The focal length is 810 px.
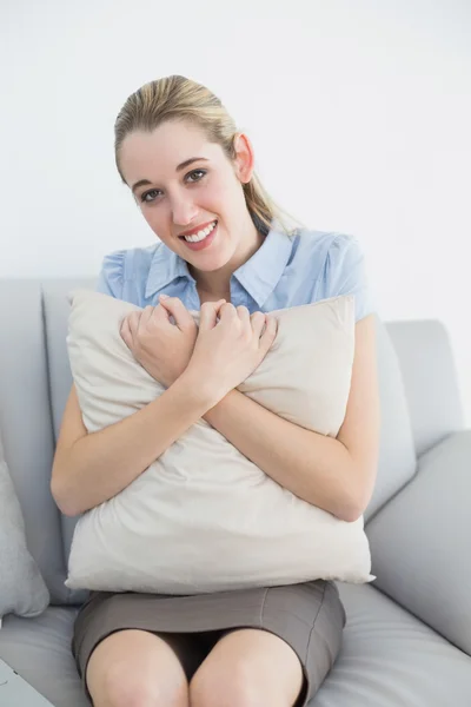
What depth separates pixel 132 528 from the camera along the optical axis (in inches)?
44.9

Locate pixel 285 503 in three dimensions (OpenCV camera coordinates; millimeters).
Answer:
(71, 212, 1150)

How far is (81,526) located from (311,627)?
37cm

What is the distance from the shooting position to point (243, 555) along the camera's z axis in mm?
1119

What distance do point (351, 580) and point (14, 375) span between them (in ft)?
2.27

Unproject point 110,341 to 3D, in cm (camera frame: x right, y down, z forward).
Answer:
(-19, -2, 122)

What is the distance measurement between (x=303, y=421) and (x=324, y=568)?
0.69 feet

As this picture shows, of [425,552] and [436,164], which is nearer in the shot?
[425,552]

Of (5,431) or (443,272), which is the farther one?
(443,272)

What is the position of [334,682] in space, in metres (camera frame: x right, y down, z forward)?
(0.14, 0.47, 1.16)

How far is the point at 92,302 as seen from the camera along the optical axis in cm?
127

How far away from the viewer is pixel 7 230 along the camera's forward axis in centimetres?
167

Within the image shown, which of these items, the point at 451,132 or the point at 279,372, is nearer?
the point at 279,372

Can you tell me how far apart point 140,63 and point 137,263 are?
0.54 m

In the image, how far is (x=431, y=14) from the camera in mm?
2076

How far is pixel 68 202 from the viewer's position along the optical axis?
5.62 feet

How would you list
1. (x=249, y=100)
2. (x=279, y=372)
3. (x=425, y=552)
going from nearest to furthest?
(x=279, y=372) → (x=425, y=552) → (x=249, y=100)

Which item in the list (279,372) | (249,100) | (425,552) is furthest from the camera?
(249,100)

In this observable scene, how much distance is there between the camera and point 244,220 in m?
1.39

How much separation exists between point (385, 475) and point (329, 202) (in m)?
0.76

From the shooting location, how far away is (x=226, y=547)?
1117 millimetres

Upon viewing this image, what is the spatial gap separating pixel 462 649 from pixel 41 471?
770mm

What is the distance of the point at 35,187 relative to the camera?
168 cm
